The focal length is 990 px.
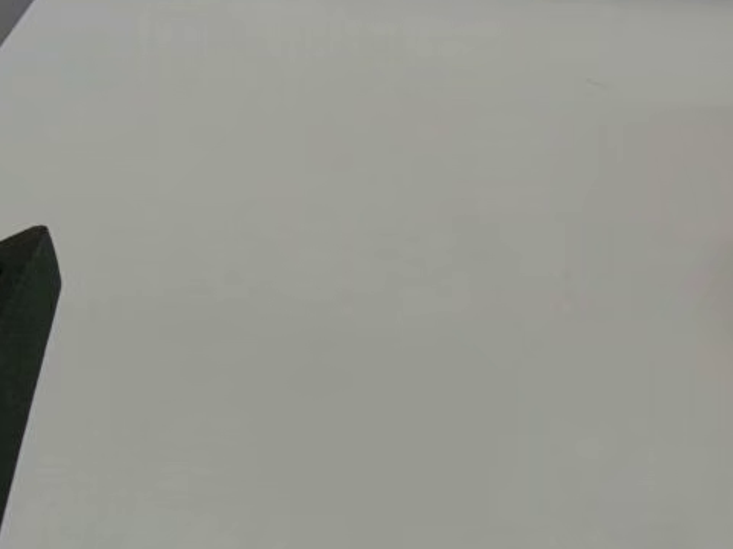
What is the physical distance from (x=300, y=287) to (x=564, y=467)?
143 millimetres

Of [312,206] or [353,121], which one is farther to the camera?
[353,121]

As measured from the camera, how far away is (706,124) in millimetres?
578

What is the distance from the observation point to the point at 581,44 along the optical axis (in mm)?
645

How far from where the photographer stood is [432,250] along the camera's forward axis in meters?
0.472

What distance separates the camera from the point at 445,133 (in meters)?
0.551

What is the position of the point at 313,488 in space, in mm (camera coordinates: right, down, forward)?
(-19, 79, 360)

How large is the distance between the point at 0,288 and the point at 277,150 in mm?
431

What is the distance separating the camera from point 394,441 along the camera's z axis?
1.243ft

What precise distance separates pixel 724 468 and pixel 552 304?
107mm

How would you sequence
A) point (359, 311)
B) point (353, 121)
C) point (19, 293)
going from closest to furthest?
point (19, 293) → point (359, 311) → point (353, 121)

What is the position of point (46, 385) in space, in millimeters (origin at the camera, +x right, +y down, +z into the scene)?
(-126, 44, 388)

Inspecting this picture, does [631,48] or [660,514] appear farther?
[631,48]

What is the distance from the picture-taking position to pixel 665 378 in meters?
0.415

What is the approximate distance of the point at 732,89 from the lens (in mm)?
613

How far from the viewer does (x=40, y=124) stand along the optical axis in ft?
1.751

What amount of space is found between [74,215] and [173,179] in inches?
2.18

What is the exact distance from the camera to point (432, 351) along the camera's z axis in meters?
0.418

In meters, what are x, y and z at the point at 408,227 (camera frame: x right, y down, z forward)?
(0.021, -0.023, 0.483)

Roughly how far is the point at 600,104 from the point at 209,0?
269 millimetres

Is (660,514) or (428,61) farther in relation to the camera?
(428,61)

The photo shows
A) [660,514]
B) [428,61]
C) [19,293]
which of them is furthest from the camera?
[428,61]

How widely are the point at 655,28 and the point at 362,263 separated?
0.333m
